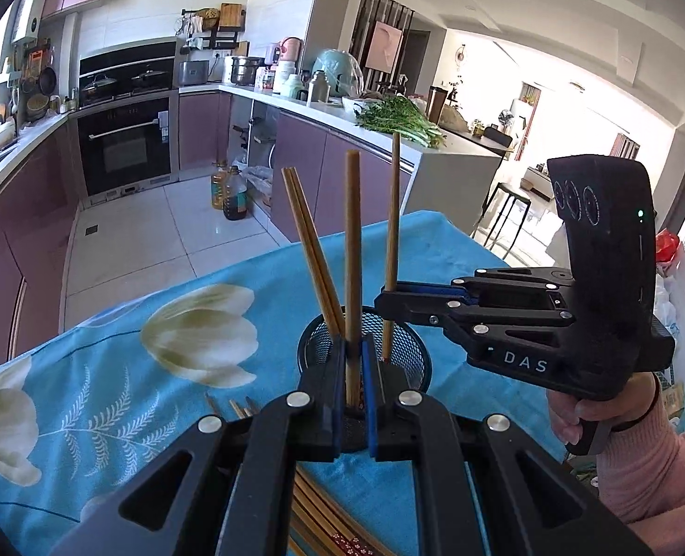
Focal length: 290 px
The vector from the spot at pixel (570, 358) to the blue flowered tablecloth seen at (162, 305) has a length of 33.5 cm.
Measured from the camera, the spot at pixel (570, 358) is 8.5 cm away.
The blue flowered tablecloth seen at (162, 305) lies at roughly 26.3 cm from the camera.
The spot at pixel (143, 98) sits 136.1 cm from the camera.
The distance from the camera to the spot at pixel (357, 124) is 79.6 cm.
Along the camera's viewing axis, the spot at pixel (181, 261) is 135.9 cm out.
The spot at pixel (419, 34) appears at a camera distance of 305.4 cm.
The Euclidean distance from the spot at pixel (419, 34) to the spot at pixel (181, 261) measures 445.2 cm.
